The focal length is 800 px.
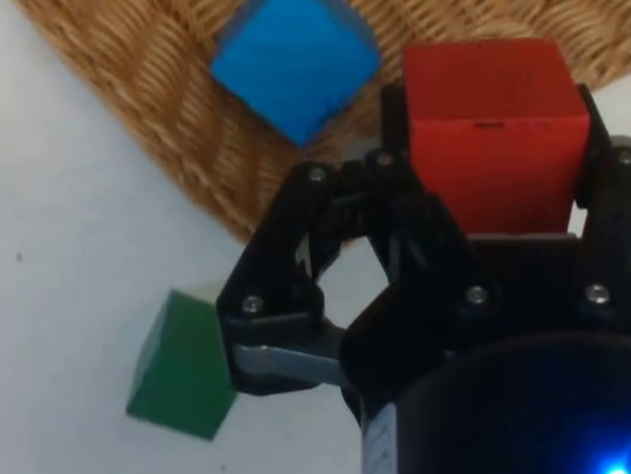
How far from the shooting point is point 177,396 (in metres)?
0.419

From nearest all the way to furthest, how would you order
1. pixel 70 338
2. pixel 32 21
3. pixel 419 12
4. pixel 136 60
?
pixel 32 21 → pixel 136 60 → pixel 419 12 → pixel 70 338

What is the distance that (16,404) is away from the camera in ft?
1.584

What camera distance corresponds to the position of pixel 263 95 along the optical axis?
12.52 inches

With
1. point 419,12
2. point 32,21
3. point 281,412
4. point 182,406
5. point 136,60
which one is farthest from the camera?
point 281,412

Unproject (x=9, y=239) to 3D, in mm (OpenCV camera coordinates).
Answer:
(-158, 1, 427)

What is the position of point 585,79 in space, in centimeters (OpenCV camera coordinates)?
(11.1, -6.5, 32.7)

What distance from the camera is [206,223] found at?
42.6cm

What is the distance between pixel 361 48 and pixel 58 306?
0.238 meters

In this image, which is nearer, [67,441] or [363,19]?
[363,19]

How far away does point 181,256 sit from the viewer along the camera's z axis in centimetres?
43.6

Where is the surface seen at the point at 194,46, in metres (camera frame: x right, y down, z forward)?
(-0.054, -0.085, 0.362)

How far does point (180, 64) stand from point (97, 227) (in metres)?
0.115

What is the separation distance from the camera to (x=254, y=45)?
1.012 ft

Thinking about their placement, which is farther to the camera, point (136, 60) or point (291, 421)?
point (291, 421)

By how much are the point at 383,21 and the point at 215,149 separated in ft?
0.311

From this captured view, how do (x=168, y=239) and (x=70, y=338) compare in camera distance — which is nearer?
(x=168, y=239)

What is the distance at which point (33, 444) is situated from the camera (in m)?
0.499

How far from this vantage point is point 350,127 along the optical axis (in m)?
0.378

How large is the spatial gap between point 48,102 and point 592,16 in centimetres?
25.2

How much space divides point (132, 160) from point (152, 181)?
1.4 cm

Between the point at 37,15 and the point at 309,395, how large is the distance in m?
0.274

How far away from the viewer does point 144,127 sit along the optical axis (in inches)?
13.02
